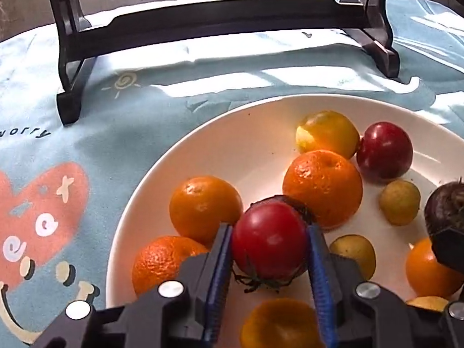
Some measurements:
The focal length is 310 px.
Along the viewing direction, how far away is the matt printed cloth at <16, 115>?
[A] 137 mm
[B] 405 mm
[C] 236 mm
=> [C]
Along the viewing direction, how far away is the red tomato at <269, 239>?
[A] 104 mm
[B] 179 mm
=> [A]
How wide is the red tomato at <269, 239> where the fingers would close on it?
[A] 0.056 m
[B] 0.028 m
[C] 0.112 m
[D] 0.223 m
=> [B]
